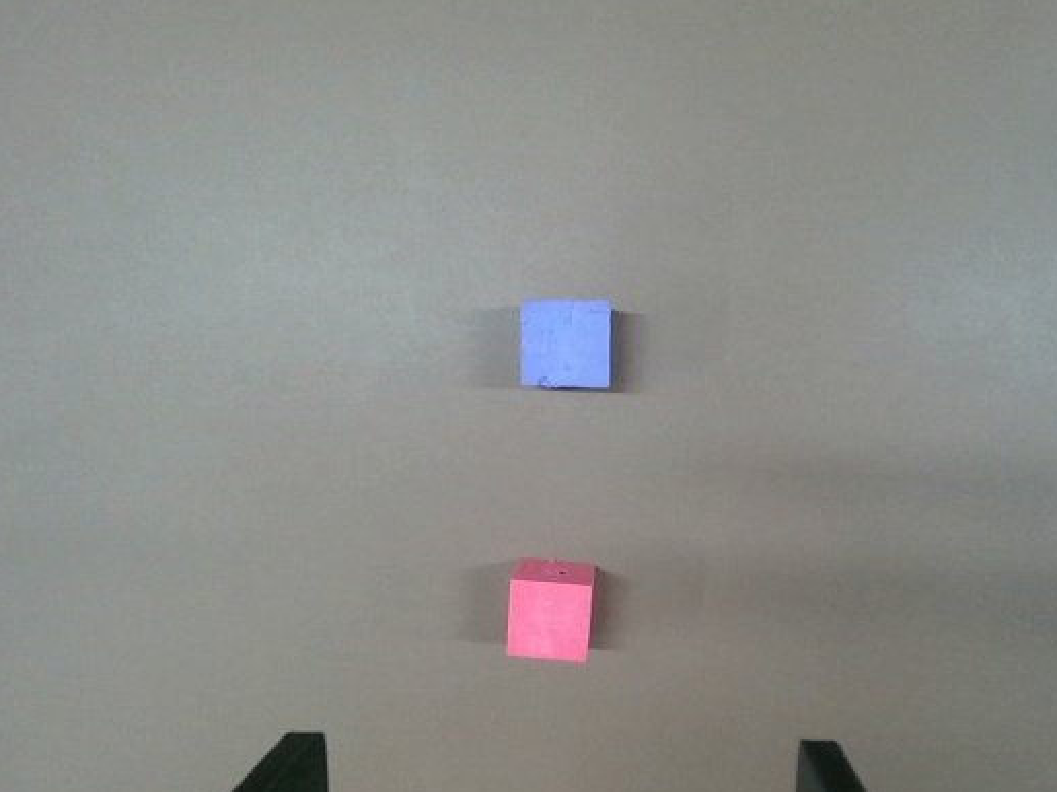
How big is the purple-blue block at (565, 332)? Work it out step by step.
Actual span: about 5.9 cm
Edges: (565, 301), (565, 387)
Apparent span = 387 - 301 = 86 px
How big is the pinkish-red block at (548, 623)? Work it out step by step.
Actual span: about 7.5 cm
Edges: (545, 659), (554, 560)
Apparent span = sqrt((554 - 545)^2 + (659 - 560)^2) = 99 px
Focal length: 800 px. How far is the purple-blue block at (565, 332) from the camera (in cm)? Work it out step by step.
Distance from the camera = focal length * actual span / apparent span = 800 * 5.9 / 86 = 54.9 cm
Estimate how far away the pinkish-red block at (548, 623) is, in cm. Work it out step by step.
Distance from the camera = focal length * actual span / apparent span = 800 * 7.5 / 99 = 60.6 cm
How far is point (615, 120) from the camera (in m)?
0.58
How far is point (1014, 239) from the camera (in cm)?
59.4
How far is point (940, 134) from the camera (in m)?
0.58
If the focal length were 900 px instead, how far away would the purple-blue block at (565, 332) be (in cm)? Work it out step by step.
Distance from the camera = focal length * actual span / apparent span = 900 * 5.9 / 86 = 61.7 cm
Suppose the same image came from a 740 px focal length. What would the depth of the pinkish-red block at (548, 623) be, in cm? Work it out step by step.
Distance from the camera = focal length * actual span / apparent span = 740 * 7.5 / 99 = 56.1 cm
